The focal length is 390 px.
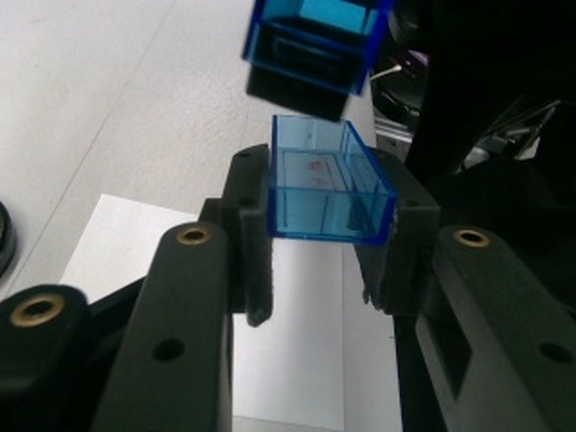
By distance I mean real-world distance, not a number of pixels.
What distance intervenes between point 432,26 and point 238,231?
1.073 feet

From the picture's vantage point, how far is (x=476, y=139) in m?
0.441

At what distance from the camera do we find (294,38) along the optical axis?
3.94 inches

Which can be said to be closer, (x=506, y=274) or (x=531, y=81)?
(x=506, y=274)

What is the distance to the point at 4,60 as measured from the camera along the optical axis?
270 mm

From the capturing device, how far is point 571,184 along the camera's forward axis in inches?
12.34

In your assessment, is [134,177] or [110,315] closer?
[110,315]

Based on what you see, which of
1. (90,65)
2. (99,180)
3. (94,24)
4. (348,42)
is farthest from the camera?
(94,24)

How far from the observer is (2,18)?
0.294 metres

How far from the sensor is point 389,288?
86 mm

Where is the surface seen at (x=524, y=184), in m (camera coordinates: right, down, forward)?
(0.203, -0.027, 0.336)

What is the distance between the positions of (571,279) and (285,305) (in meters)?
0.206

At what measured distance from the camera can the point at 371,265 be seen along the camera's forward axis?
9.3 cm

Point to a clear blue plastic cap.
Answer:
(326, 186)

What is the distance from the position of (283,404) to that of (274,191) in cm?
14.1

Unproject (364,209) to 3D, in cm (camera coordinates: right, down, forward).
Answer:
(1.6, -0.1, 8.2)

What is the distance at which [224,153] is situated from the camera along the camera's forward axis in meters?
0.272

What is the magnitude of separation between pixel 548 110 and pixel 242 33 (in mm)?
715
